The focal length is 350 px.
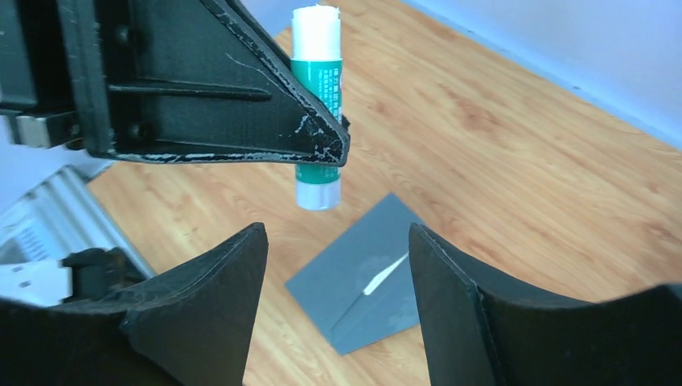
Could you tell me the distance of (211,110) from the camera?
122 millimetres

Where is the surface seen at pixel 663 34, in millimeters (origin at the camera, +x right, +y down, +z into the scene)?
(461, -222, 486)

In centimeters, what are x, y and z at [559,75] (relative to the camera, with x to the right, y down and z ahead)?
(40.7, -21.2, 62.7)

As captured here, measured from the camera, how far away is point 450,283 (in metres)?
0.093

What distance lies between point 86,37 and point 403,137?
0.536 meters

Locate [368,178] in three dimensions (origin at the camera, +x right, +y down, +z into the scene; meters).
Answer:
(0.051, -0.020, 0.570)

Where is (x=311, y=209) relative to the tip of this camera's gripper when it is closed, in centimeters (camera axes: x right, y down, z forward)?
(-0.5, -1.0, -0.5)

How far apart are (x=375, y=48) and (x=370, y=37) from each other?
0.108ft

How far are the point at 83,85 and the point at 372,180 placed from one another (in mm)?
485

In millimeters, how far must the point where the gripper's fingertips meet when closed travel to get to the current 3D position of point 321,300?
373

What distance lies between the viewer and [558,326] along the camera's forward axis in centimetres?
4.8

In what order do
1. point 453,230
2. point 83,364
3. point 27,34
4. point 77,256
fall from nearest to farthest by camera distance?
1. point 83,364
2. point 27,34
3. point 77,256
4. point 453,230

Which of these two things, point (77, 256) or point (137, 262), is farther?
point (137, 262)

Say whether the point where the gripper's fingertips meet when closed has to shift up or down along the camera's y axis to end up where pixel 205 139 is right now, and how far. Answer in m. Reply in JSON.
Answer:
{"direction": "up", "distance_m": 0.037}

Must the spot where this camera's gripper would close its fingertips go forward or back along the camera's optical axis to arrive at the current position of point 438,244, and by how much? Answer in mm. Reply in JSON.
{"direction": "back", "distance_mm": 34}

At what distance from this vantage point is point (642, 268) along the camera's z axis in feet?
1.572

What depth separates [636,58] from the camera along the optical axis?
1.734ft

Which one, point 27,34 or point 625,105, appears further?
point 625,105

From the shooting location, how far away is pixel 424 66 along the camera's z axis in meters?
0.659

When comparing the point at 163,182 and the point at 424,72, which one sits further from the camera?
the point at 424,72

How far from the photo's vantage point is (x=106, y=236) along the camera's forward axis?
56.4cm

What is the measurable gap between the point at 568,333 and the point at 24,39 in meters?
0.139

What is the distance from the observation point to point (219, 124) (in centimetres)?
12.4

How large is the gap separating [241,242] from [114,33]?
75 mm

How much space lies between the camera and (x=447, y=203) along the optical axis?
542mm

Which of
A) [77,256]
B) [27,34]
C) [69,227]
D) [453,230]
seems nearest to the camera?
[27,34]

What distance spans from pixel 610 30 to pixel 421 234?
61.8cm
